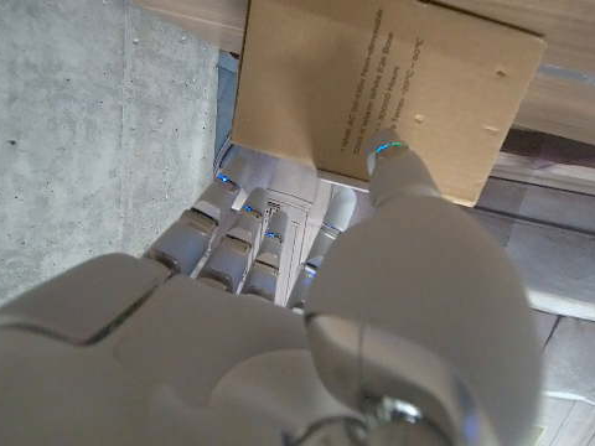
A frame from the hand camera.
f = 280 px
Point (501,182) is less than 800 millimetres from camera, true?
Yes
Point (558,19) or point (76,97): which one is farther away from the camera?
Point (76,97)
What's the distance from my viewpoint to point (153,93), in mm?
405 millimetres
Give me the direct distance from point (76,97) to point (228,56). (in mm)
266 millimetres
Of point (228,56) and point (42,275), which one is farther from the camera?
Point (228,56)
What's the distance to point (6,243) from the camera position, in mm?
290 millimetres
